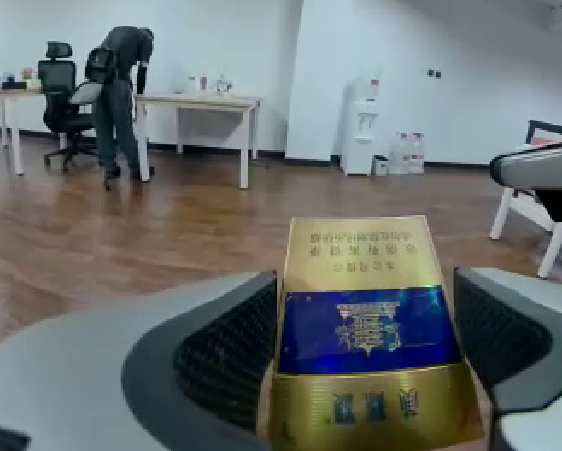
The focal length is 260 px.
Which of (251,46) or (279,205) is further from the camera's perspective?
(251,46)

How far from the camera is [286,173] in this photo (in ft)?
8.988

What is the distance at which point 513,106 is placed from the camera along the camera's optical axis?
2619mm

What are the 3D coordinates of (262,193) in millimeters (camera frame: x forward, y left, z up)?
(2273, 161, 260)

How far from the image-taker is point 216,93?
2.060 m

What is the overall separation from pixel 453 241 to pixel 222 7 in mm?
3220

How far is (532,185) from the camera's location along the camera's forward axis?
0.439 feet

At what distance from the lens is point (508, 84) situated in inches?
96.62

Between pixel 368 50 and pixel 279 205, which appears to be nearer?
pixel 279 205

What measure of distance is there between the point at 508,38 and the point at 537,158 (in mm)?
4375

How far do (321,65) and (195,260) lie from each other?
2.265m

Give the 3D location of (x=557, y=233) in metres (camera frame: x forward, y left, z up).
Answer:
(1.029, -1.586, -0.187)

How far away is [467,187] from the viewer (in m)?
2.542

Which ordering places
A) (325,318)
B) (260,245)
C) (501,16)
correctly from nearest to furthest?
(325,318) → (260,245) → (501,16)

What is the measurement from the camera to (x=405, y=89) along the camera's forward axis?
2.657 metres

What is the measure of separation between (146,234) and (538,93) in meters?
5.374

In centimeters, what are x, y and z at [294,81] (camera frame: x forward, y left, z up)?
(254.7, -7.4, 152.0)

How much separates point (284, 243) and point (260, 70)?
207.1 centimetres

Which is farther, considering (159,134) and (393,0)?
(159,134)

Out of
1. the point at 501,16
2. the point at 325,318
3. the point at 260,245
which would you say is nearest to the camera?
the point at 325,318

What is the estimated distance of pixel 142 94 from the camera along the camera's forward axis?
199.8 cm

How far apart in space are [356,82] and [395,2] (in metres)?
1.226

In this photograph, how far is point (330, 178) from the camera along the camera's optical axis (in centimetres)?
267.4
